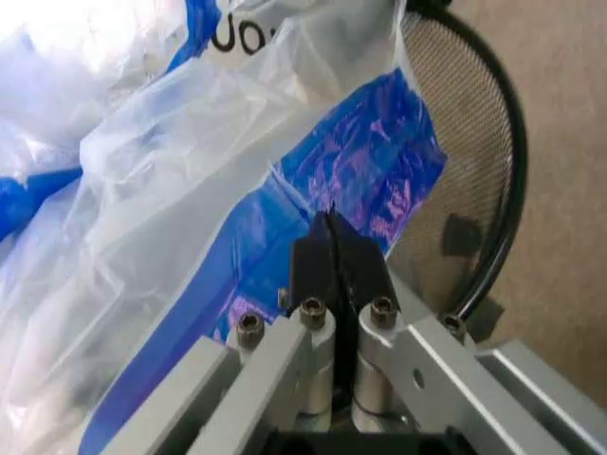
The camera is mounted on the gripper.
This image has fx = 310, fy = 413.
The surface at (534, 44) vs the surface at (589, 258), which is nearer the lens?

the surface at (589, 258)

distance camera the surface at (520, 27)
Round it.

62 centimetres

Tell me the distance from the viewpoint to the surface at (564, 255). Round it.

45 centimetres

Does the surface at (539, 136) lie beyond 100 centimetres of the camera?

no

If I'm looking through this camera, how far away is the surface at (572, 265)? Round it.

44 centimetres

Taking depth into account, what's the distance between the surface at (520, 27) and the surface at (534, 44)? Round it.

5 centimetres

